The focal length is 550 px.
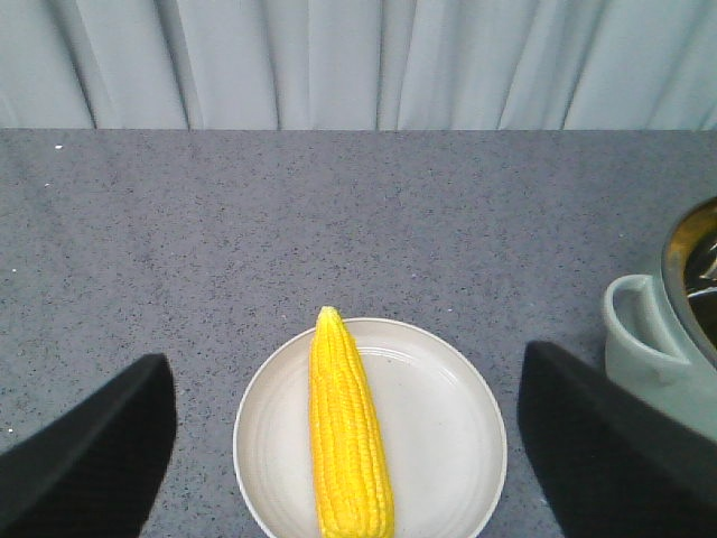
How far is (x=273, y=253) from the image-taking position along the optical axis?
22.37 inches

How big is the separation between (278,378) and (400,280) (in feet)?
0.525

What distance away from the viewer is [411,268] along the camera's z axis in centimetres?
55.3

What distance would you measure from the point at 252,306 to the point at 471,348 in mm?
201

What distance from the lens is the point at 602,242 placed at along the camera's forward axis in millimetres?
575

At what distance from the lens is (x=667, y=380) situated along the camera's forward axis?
13.80 inches

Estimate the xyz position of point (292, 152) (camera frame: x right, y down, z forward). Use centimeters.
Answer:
(-6.6, -11.4, 69.1)

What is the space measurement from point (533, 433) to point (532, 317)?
415 mm

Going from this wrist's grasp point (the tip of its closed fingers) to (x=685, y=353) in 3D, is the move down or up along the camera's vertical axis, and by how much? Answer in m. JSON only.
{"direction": "down", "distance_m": 0.034}

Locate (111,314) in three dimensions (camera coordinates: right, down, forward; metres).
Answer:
(-0.216, 0.063, 0.515)

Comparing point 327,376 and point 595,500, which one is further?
point 327,376

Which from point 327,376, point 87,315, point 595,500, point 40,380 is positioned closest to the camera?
point 595,500

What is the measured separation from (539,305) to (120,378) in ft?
1.542

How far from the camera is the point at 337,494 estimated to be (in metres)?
0.353

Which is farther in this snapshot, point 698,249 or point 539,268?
point 539,268

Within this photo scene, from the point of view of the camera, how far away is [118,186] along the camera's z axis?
64.7 cm

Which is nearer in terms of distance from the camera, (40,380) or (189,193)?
(40,380)

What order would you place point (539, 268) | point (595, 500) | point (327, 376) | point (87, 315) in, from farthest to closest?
point (539, 268), point (87, 315), point (327, 376), point (595, 500)

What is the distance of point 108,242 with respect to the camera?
58.1cm

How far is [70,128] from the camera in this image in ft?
2.394

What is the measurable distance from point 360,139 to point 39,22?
0.388m

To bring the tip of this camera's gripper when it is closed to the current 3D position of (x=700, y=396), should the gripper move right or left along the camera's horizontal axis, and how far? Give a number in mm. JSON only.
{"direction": "right", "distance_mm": 206}

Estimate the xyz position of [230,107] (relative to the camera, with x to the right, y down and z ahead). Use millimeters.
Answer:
(-147, -175, 705)

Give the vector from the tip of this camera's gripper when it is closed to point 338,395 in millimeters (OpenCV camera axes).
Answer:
(-6, 76, 276)

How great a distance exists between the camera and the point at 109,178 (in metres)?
0.656

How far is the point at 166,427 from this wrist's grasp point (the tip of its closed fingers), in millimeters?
38

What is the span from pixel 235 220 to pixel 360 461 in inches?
12.53
